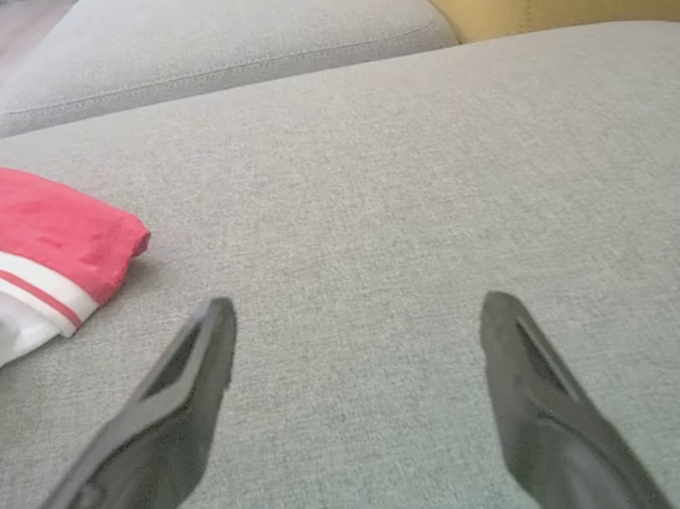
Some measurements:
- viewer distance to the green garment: no green garment in view
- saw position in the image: no saw in view
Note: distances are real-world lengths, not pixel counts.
- Euclidean distance the spot at pixel (132, 192) to the spot at pixel (273, 375): 16.0 centimeters
- estimated 3D distance, the spot at pixel (441, 25) to the spot at pixel (99, 158): 48.4 centimeters
